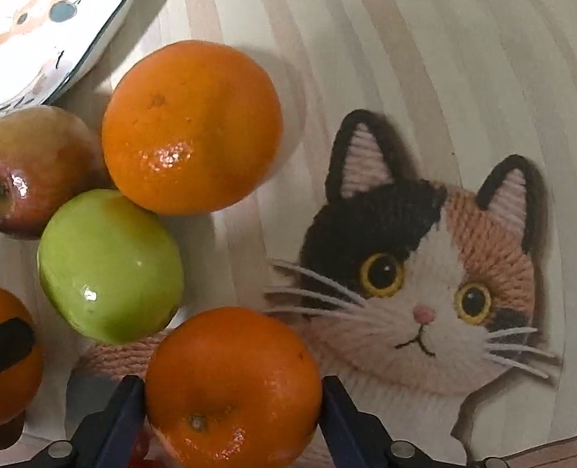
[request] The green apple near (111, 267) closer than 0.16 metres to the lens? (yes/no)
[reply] yes
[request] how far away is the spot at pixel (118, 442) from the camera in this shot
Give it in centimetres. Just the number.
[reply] 7
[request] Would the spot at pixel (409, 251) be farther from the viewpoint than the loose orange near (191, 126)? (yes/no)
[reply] yes
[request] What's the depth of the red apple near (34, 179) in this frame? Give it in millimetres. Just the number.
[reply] 92
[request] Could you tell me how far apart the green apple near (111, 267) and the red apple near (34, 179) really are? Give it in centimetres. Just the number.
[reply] 5
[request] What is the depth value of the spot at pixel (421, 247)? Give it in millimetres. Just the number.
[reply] 105
